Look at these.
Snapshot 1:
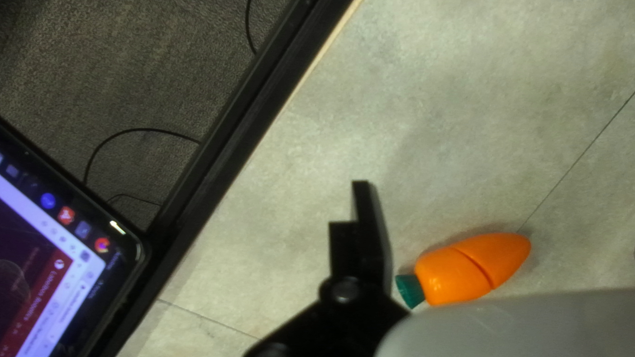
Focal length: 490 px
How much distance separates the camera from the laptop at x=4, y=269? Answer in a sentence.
The photo places the laptop at x=4, y=269 at a depth of 25 cm.

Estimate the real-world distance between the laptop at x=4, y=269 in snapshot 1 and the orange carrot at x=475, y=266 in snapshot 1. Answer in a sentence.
The 3D distance between the laptop at x=4, y=269 in snapshot 1 and the orange carrot at x=475, y=266 in snapshot 1 comes to 24 cm.

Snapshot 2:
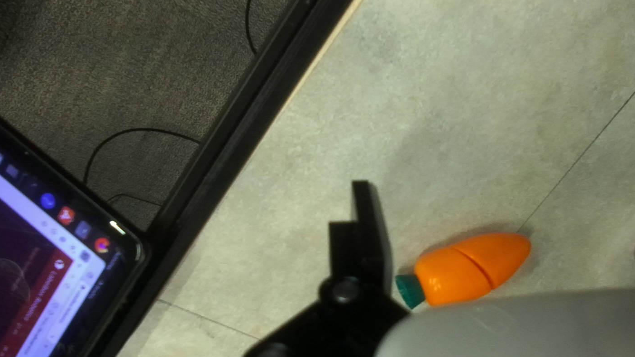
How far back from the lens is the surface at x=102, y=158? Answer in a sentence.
From the look of it, the surface at x=102, y=158 is 106 cm from the camera.

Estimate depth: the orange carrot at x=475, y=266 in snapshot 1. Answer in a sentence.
The orange carrot at x=475, y=266 in snapshot 1 is at a depth of 27 cm.

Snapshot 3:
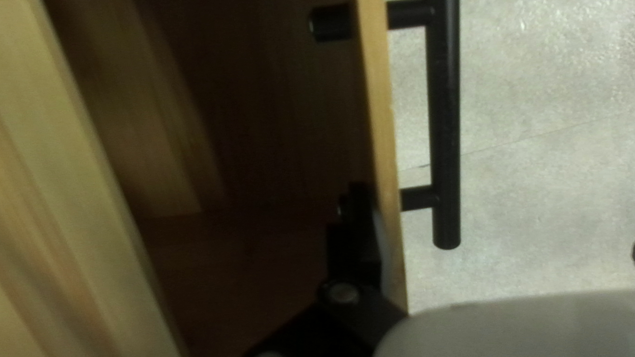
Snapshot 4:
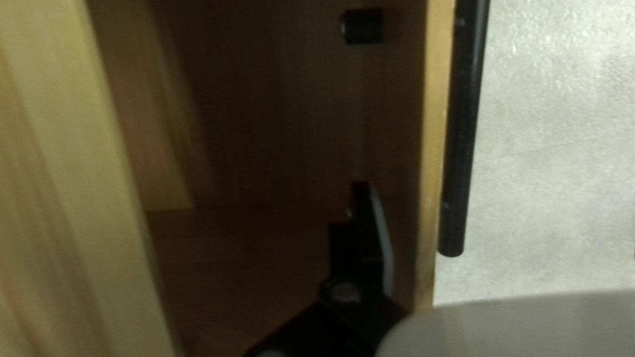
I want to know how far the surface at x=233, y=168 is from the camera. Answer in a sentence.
Relative to the camera, the surface at x=233, y=168 sits at a depth of 27 cm.

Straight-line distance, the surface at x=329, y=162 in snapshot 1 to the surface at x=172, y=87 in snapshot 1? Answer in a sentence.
The estimated distance from the surface at x=172, y=87 in snapshot 1 to the surface at x=329, y=162 in snapshot 1 is 84 cm.

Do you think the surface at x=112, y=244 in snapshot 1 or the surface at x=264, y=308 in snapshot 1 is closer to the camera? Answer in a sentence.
Comparing how far the surface at x=112, y=244 in snapshot 1 and the surface at x=264, y=308 in snapshot 1 are from the camera, the nearer is the surface at x=112, y=244 in snapshot 1.

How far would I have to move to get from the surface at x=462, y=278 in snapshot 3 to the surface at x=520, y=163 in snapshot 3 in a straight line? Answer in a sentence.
Measured point to point, the surface at x=462, y=278 in snapshot 3 and the surface at x=520, y=163 in snapshot 3 are 9 cm apart.

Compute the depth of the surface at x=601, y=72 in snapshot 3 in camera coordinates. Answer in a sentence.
Measured from the camera, the surface at x=601, y=72 in snapshot 3 is 26 cm away.

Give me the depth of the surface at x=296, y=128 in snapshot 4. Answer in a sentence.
The surface at x=296, y=128 in snapshot 4 has a depth from the camera of 26 cm.

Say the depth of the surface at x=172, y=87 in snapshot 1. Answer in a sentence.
The surface at x=172, y=87 in snapshot 1 lies at roughly 102 cm from the camera.

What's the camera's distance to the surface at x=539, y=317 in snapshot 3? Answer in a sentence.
Seen from the camera, the surface at x=539, y=317 in snapshot 3 lies at a depth of 8 cm.

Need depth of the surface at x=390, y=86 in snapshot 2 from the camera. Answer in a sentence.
The z-distance from the camera to the surface at x=390, y=86 in snapshot 2 is 25 cm.

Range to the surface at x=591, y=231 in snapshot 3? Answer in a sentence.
Along the camera's viewing axis, the surface at x=591, y=231 in snapshot 3 is 31 cm out.

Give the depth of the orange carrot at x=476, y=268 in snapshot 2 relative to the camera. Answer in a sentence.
The estimated depth of the orange carrot at x=476, y=268 in snapshot 2 from the camera is 27 cm.

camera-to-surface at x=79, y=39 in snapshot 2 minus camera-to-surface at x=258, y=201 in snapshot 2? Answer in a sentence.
The range offset of the surface at x=79, y=39 in snapshot 2 beyond the surface at x=258, y=201 in snapshot 2 is 70 cm.

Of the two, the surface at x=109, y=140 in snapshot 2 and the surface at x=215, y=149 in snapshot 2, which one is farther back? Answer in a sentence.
As for the surface at x=109, y=140 in snapshot 2 and the surface at x=215, y=149 in snapshot 2, the farther away is the surface at x=109, y=140 in snapshot 2.

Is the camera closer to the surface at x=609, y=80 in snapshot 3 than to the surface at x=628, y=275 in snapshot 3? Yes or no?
yes

